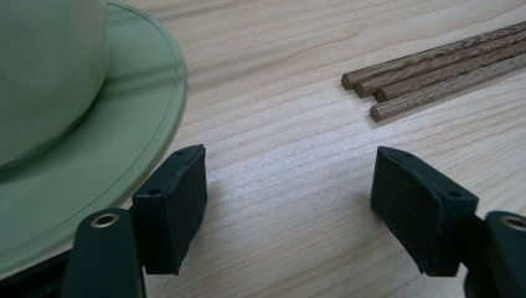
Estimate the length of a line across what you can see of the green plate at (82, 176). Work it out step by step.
Physical size ≈ 12.4 cm
Opposite edges: (18, 266), (166, 30)
Size in pixels = √((166 − 18)² + (266 − 30)²) = 279 px
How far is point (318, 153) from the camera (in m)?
0.116
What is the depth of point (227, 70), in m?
0.140
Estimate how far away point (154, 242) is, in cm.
6.6
